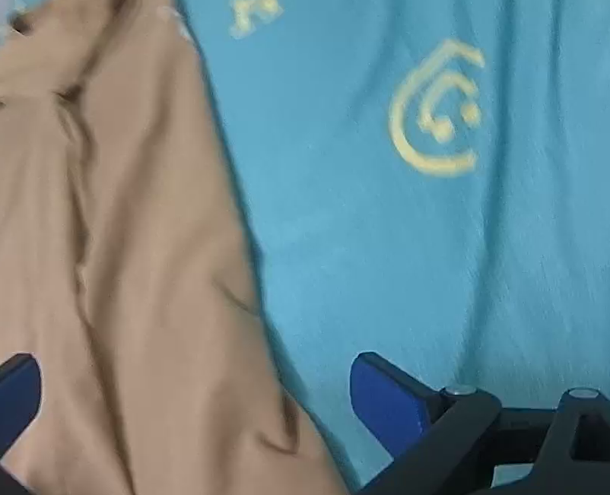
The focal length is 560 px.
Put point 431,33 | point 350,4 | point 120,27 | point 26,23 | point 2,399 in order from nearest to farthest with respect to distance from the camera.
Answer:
point 2,399 < point 431,33 < point 350,4 < point 120,27 < point 26,23

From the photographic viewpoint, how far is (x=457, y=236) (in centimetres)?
24.0

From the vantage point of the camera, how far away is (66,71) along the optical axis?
0.465 m

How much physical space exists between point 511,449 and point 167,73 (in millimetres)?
359

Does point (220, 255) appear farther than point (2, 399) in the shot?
Yes

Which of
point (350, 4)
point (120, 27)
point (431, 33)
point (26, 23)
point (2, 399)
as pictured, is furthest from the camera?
point (26, 23)

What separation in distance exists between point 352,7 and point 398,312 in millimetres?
212

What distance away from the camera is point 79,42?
475 mm

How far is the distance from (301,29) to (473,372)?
0.810 ft

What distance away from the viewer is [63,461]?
0.924ft

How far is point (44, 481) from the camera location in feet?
0.933

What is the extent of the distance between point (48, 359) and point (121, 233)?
0.091 metres

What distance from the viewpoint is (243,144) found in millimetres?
327

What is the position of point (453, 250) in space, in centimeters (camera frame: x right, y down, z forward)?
(6.5, 0.2, 23.8)

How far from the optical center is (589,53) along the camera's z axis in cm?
23.9

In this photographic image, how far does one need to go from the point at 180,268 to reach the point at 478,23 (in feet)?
0.697

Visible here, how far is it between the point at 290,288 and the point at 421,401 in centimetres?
17.1

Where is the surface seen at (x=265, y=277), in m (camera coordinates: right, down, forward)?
(-0.019, 0.015, 0.279)

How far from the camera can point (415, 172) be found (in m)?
0.265

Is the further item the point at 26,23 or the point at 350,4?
the point at 26,23

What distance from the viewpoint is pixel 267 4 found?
382 millimetres

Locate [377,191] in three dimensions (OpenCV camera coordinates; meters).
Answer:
(0.035, -0.027, 0.270)

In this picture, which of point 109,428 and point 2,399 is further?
point 109,428
